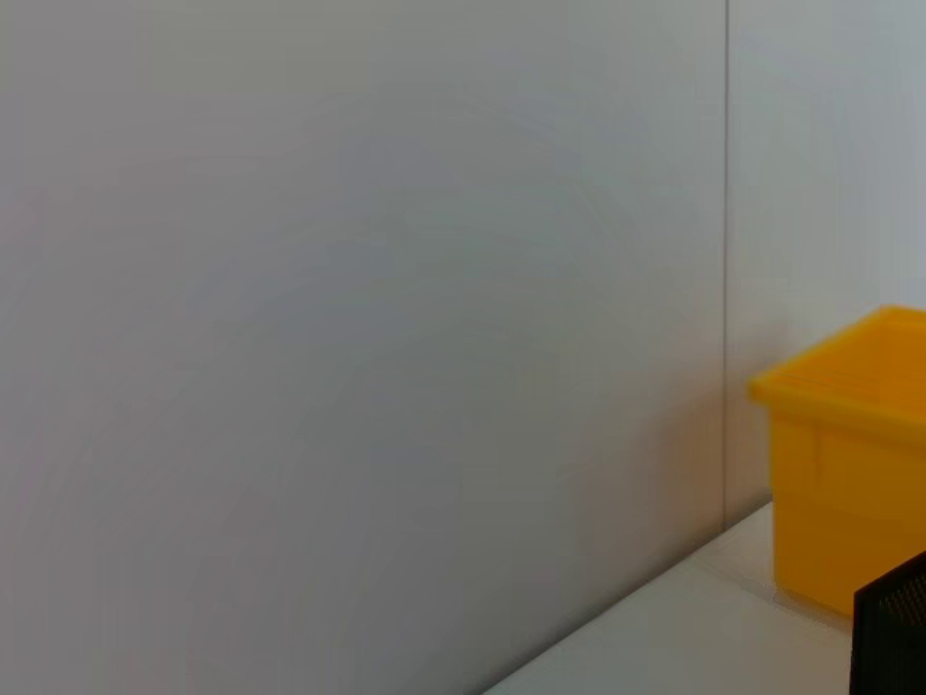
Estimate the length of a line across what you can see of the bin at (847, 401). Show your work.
Actual size ≈ 13.7 cm
Opposite edges: (838, 335), (838, 611)
Size in pixels = 611 − 335 = 276 px
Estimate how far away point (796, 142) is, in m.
0.492
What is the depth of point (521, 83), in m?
0.363
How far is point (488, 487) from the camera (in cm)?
39.9
